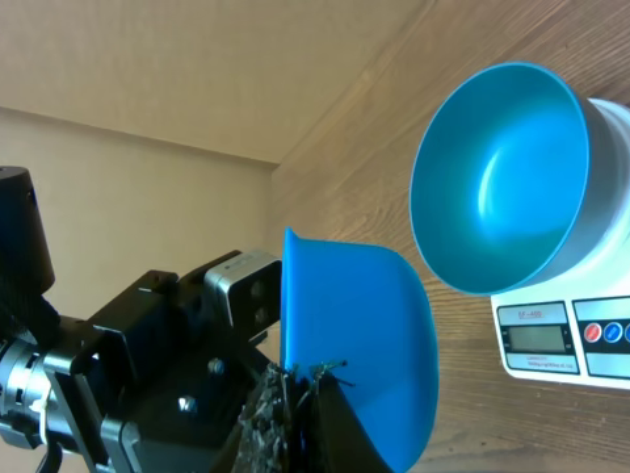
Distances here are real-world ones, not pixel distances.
| straight-line distance the spot at pixel (222,355) to the spot at pixel (534,401) | 30.9 cm |
| straight-line distance the spot at pixel (533,57) to the spot at pixel (528,216) | 16.5 cm |
| straight-line distance the spot at pixel (37,109) to the spot at pixel (54,410) | 79.5 cm |
| the spot at pixel (533,57) or the spot at pixel (222,355) nearer camera | the spot at pixel (222,355) |
